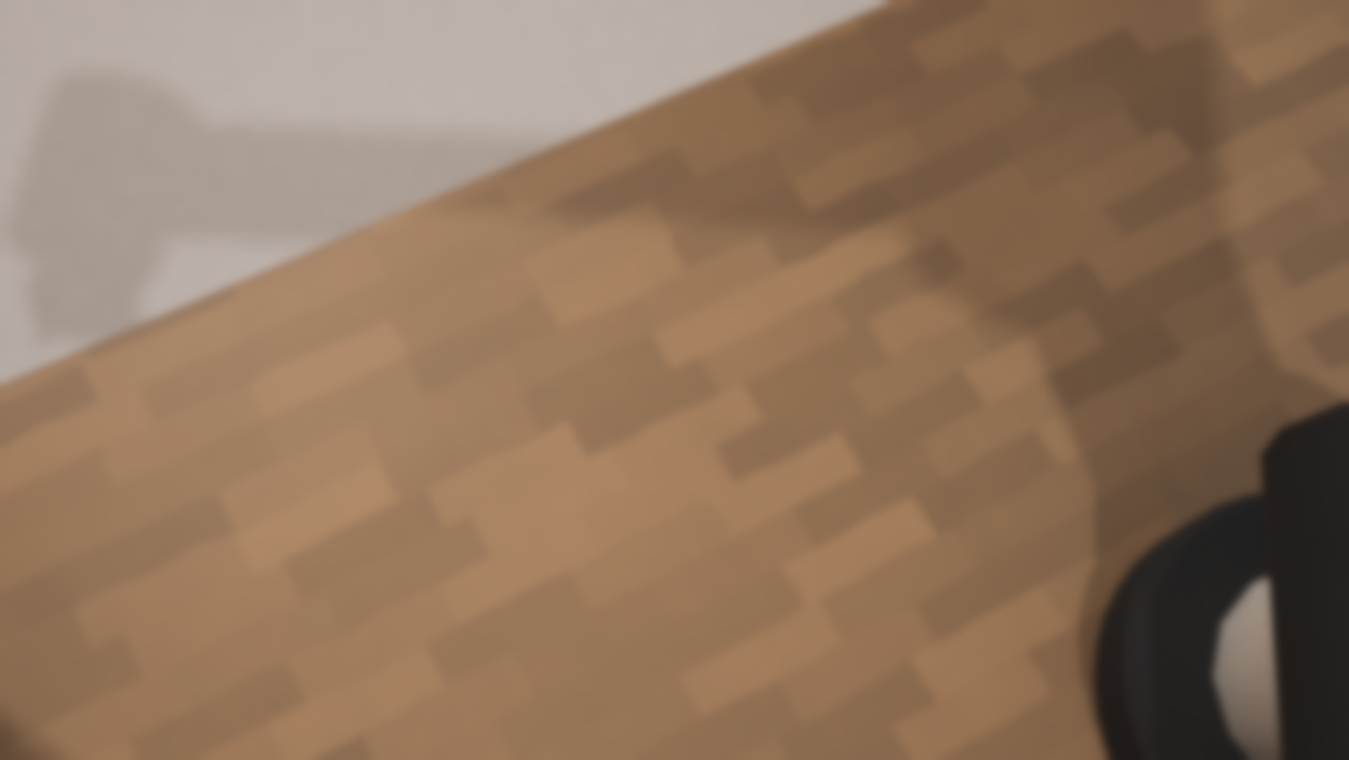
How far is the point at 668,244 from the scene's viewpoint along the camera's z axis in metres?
0.489

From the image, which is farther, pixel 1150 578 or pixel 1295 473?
pixel 1150 578

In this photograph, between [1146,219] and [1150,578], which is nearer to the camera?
[1150,578]

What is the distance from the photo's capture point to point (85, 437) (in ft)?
1.475

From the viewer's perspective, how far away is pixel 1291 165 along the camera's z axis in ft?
1.700

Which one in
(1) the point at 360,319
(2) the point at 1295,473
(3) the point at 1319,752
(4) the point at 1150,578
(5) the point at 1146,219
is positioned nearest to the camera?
(3) the point at 1319,752

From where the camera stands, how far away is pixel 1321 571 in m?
0.334

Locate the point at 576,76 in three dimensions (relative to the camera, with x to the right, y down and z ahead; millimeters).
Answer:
(-103, -319, 1396)

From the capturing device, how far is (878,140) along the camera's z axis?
51.1cm

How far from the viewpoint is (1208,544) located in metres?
0.422

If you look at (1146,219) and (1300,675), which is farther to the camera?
(1146,219)

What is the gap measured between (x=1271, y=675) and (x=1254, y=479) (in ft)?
0.370

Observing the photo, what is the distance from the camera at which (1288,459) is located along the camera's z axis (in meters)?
0.353

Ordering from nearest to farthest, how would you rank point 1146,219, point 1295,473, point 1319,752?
point 1319,752
point 1295,473
point 1146,219

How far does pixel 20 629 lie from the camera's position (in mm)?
425

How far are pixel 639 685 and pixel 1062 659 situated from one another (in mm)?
141

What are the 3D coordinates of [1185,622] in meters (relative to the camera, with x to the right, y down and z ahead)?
(0.159, 0.075, 0.413)

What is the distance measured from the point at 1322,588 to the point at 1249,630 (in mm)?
64

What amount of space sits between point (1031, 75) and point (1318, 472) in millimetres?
236

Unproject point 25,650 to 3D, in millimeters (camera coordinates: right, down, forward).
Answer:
(-207, 86, 423)

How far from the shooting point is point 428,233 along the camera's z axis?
0.485m

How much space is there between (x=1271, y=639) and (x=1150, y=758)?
54 mm

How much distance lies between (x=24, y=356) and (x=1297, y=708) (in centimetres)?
119.8
